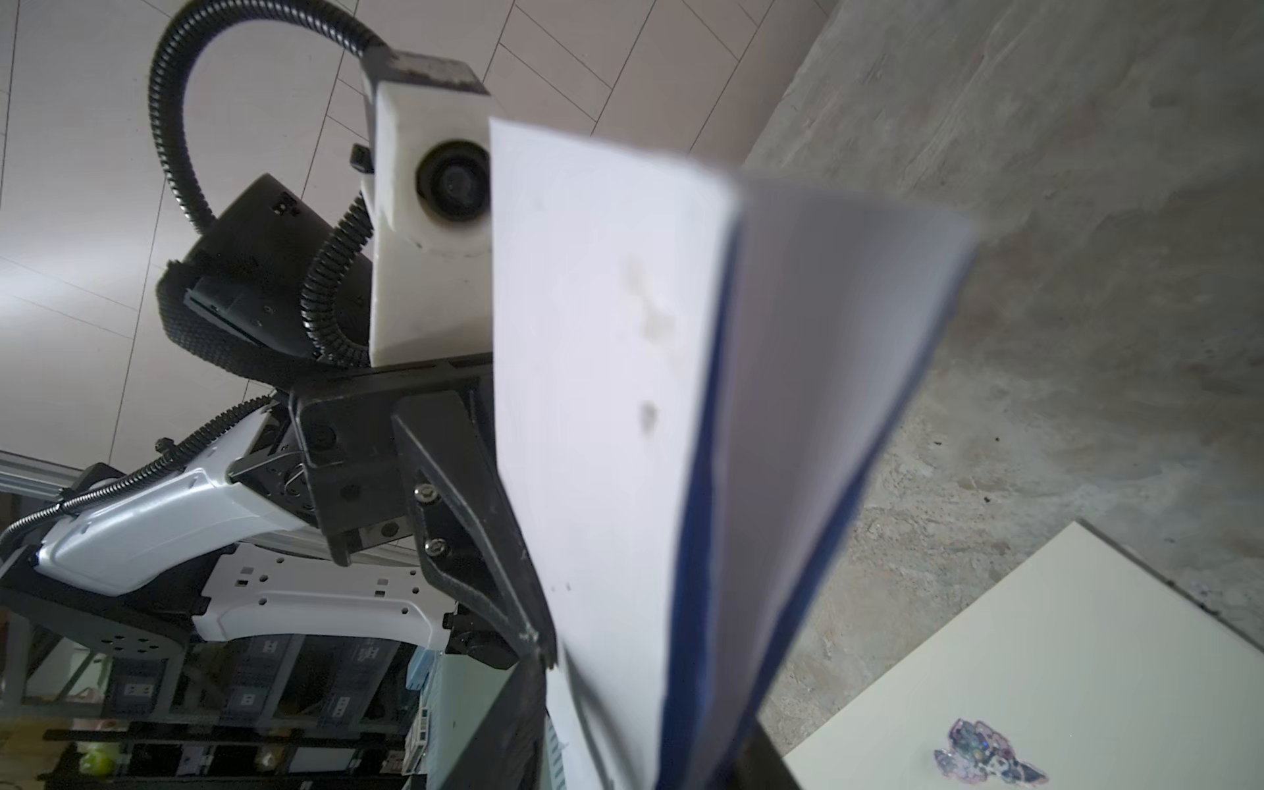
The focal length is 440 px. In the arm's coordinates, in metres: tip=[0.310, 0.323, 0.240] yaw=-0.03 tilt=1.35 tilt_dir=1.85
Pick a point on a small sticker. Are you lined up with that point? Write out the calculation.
Small sticker: pixel (981, 754)
Where the gripper would land if lowered straight down: (604, 679)
Offset right in the image ~ -0.011 m (measured parallel to the ground, though from here the point appears right of the landing spot)
Offset up in the image ~ 0.003 m
Image right, in the arm's axes = (cos(yaw), sin(yaw)) = (cos(-0.03), sin(-0.03)) = (1.000, -0.030)
Image up, in the arm's axes = (-sin(yaw), cos(yaw)) = (0.030, 1.000)
Move = offset right * image right + offset up * image up = -0.011 * (1.000, -0.030) + 0.003 * (0.030, 1.000) = (-0.011, 0.003) m
Target = tip + move = (0.310, 0.323) + (-0.011, 0.003) = (0.299, 0.326) m
Distance to move = sqrt((-0.011)**2 + 0.003**2) = 0.011 m
Lined up (within 0.02 m)? 0.011 < 0.02, so yes
